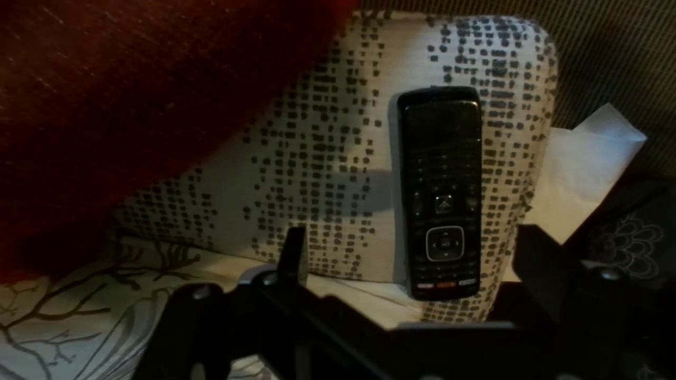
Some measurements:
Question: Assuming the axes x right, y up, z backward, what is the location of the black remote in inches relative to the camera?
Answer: (2.5, 2.0, -9.7)

